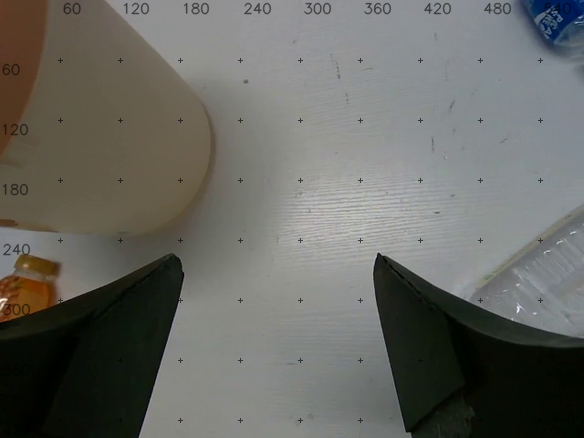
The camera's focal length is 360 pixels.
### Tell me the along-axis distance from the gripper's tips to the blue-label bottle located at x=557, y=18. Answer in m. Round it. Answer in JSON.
{"estimate_m": 0.25}

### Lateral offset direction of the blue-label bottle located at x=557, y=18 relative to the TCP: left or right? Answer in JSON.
{"estimate": "right"}

